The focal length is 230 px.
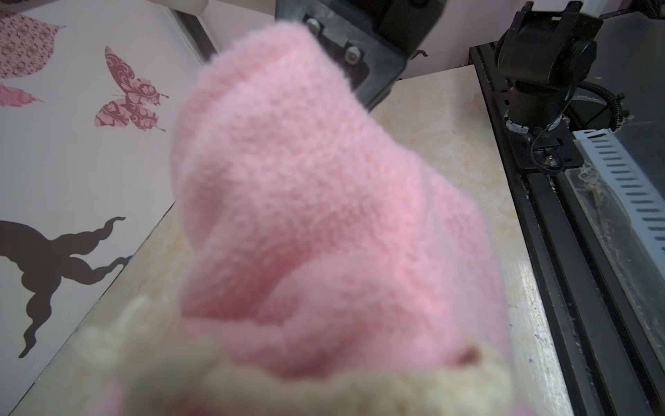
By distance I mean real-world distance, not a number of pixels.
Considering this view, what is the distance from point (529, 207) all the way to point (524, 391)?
192mm

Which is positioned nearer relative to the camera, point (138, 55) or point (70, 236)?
point (70, 236)

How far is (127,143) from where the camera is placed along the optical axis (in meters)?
0.553

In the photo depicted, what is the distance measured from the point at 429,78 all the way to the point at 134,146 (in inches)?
28.89

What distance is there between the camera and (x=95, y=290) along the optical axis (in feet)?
1.553

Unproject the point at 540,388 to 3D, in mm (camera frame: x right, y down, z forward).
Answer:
(174, 153, 198)

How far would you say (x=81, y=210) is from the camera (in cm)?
47.3

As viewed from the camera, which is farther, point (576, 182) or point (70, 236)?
point (70, 236)

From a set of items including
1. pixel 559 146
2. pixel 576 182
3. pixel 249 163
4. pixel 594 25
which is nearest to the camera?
pixel 249 163

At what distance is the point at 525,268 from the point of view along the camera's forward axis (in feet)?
0.841

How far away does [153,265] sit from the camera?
46.2 cm

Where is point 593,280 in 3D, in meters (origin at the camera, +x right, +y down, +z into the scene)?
(0.261, 0.079, 0.236)

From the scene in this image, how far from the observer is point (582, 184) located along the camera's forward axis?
28.6 cm

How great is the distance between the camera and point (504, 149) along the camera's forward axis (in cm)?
36.2

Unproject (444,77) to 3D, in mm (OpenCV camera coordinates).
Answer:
(253, -263, 544)

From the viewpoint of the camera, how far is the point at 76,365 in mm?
370

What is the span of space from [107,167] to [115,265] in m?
0.203

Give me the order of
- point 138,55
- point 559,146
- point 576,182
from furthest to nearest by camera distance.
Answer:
point 138,55, point 559,146, point 576,182

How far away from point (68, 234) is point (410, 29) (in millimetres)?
673

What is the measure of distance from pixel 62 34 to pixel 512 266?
0.857 metres

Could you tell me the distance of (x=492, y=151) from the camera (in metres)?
0.368

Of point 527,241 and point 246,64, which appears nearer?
point 246,64

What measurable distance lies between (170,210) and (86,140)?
7.96 inches
